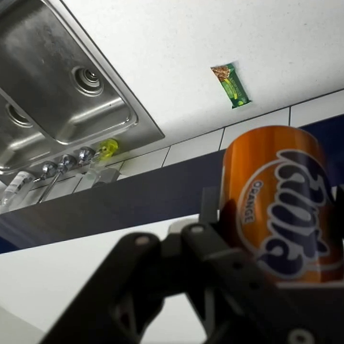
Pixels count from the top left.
From the lens, the can at (x=278, y=204) is about 135 mm away.
As for the spot at (x=150, y=68) and the spot at (x=238, y=209), the farther away is the spot at (x=150, y=68).
Looking through the camera, the spot at (x=252, y=84) is about 877 mm away.
